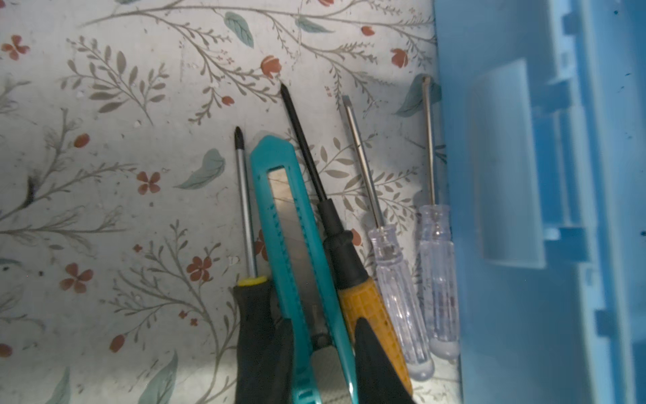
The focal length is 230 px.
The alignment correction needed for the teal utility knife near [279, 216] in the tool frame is 0.021 m to the left and 0.029 m up.
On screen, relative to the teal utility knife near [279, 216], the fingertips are lower.
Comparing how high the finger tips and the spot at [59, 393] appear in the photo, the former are higher.
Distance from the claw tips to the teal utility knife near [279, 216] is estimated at 0.054 m.
